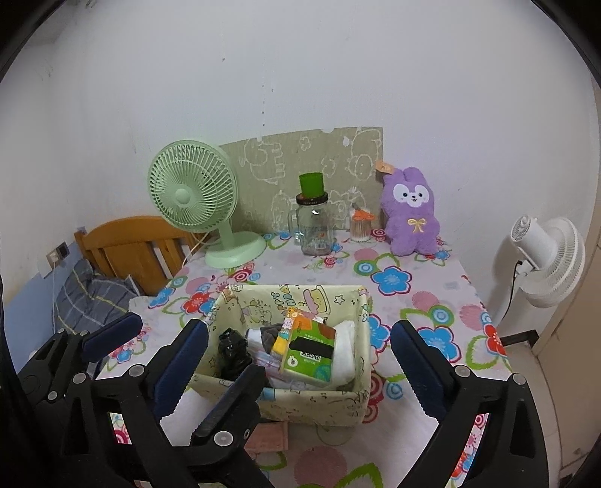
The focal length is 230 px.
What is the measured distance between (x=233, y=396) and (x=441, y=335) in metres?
0.33

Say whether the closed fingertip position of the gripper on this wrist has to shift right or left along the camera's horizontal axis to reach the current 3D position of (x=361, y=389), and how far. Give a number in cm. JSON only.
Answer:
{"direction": "right", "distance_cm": 5.3}

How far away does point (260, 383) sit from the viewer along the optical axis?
0.10m

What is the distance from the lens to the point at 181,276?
547 millimetres

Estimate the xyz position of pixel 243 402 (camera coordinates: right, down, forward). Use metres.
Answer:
(-0.023, 0.062, 0.082)

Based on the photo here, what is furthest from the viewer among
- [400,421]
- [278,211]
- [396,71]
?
[278,211]

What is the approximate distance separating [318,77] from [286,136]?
0.18m

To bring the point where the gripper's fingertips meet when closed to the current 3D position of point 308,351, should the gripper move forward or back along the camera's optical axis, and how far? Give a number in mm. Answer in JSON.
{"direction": "forward", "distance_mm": 100}

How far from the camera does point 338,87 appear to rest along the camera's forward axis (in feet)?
1.46

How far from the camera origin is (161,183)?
1.329 feet

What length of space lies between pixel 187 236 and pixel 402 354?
0.75 m

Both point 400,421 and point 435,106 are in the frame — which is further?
point 435,106

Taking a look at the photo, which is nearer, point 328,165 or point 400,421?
point 400,421

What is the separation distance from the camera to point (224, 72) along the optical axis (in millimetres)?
449

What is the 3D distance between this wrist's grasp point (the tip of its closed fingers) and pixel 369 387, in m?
0.10

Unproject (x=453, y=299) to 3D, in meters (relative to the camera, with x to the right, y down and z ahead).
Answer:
(0.284, 0.077, 0.350)

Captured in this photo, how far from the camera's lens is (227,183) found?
16.78 inches

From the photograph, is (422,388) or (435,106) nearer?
(422,388)

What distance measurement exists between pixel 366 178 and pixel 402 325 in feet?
1.75

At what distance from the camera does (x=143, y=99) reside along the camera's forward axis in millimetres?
493

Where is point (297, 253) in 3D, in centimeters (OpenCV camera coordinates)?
(-0.3, -0.9, 56.4)

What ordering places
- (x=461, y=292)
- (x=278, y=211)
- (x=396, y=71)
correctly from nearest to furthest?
(x=461, y=292) → (x=396, y=71) → (x=278, y=211)

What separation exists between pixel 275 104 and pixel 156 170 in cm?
33.0

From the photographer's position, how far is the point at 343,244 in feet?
1.86

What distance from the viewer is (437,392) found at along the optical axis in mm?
62

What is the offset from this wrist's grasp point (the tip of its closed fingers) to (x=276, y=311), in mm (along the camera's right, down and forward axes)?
(-33, 39, 190)

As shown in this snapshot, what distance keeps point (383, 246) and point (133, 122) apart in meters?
0.89
